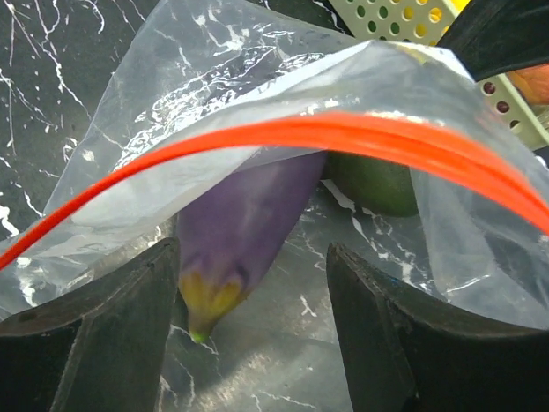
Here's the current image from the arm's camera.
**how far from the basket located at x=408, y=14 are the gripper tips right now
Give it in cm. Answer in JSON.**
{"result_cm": 22.0}

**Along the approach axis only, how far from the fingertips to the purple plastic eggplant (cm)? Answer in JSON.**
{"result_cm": 2.5}

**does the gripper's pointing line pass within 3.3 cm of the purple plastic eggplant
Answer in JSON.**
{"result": true}

